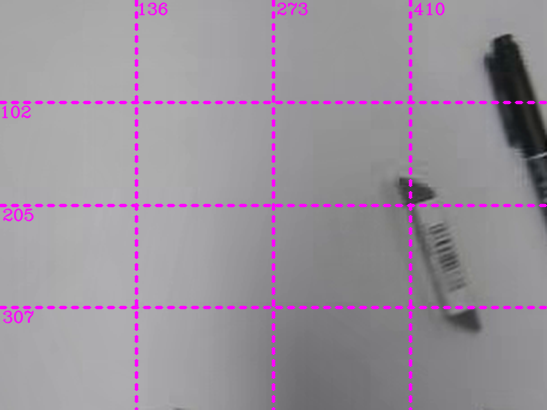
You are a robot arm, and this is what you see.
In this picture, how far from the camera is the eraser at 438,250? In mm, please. About 329 millimetres.
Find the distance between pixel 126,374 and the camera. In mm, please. About 336 millimetres.
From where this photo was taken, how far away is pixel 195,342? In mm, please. About 338 millimetres.
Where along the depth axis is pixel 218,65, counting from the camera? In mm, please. About 344 millimetres.
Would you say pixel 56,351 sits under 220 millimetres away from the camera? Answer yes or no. No.
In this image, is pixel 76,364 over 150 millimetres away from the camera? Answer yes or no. Yes.
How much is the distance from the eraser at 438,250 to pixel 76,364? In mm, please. About 143 millimetres.
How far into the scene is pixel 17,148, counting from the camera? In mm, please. About 339 millimetres.
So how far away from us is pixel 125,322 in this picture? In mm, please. About 337 millimetres.
